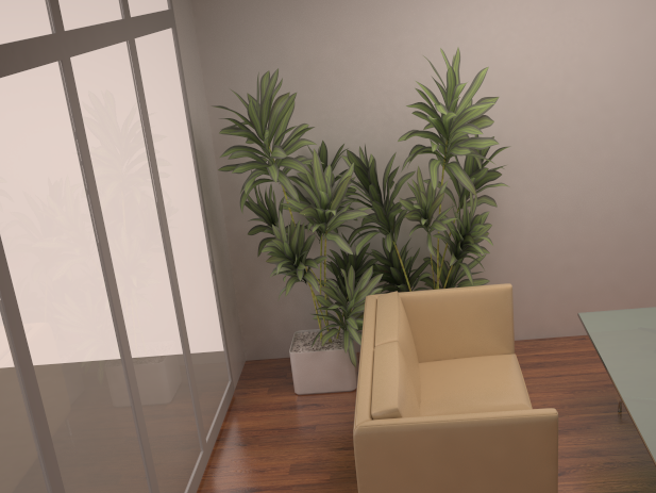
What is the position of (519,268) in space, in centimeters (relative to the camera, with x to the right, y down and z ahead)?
(134, 16, 667)

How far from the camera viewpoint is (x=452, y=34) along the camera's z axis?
6.29 metres

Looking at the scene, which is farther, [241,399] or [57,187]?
[241,399]

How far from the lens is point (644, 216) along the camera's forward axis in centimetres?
651

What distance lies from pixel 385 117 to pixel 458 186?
2.35 ft

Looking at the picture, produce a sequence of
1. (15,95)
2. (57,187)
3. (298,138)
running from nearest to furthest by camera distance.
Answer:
(15,95) → (57,187) → (298,138)

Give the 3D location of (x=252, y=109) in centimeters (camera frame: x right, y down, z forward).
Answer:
(-44, -79, 566)

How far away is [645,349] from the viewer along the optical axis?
5008 millimetres

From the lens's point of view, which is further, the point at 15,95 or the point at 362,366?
the point at 362,366

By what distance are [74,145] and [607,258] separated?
4.08 m

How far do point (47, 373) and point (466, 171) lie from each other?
11.6 feet

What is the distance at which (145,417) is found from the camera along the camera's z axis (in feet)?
14.2

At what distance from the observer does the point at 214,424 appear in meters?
5.69

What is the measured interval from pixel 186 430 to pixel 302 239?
5.06 feet

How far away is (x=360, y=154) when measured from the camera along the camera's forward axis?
20.3 ft

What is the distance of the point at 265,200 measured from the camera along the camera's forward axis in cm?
612

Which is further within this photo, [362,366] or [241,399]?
[241,399]

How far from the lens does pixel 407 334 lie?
5.06 m

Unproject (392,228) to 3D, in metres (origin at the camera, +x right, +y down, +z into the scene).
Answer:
(0.41, -0.11, 6.12)

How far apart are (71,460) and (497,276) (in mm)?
3986

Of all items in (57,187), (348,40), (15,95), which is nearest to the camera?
(15,95)

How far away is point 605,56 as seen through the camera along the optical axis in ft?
20.5

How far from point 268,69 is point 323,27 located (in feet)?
1.47
